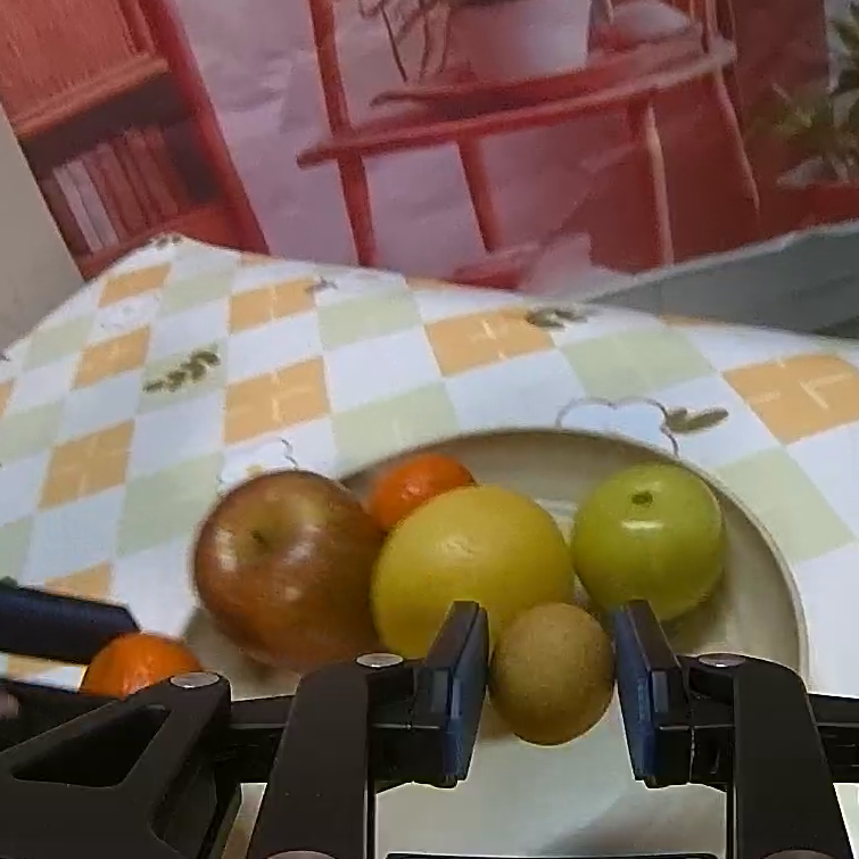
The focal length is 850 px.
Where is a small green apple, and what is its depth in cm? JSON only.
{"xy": [650, 525], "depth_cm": 23.9}
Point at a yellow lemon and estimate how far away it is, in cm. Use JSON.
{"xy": [486, 545], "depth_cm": 22.7}
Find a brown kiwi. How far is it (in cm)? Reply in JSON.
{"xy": [548, 669], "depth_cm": 13.4}
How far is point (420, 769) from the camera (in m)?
0.101
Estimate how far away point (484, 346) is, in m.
0.408
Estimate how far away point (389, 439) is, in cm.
36.6
